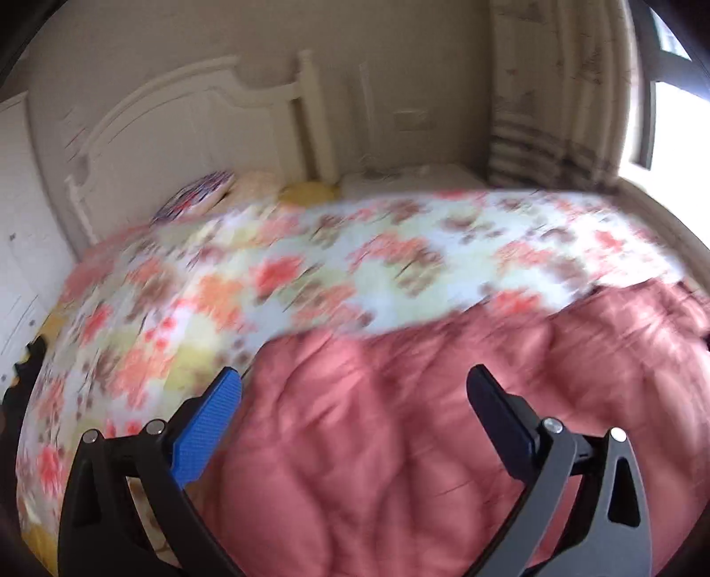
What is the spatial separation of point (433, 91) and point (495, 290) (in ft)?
3.254

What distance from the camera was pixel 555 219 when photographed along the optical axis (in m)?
0.358

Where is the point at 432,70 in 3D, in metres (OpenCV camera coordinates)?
(0.310, -0.875, 0.764)

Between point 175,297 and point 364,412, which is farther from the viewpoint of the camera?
point 175,297

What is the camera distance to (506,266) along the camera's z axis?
0.955 feet

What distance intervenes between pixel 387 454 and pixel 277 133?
3.603 ft

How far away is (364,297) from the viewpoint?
289 millimetres

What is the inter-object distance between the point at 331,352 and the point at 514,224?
341mm

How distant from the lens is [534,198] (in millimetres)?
417

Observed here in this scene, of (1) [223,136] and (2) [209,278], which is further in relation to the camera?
(1) [223,136]

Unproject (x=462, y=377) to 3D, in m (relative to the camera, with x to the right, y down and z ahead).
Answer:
(0.078, 0.060, 0.179)

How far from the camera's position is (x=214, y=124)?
83.9cm

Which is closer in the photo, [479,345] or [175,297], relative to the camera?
[479,345]

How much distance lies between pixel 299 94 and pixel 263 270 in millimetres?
854

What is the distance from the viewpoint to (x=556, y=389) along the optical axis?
0.152m

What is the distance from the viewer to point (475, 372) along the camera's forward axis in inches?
3.88

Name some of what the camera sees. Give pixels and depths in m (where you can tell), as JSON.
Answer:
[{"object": "pink quilted puffer coat", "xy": [400, 426], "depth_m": 0.162}, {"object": "floral bedsheet", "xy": [266, 284], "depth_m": 0.329}, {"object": "striped curtain", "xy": [546, 147], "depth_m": 0.598}, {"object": "white wardrobe", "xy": [22, 222]}, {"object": "white headboard", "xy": [187, 129], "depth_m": 0.824}]

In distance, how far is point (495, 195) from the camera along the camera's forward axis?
1.428 ft
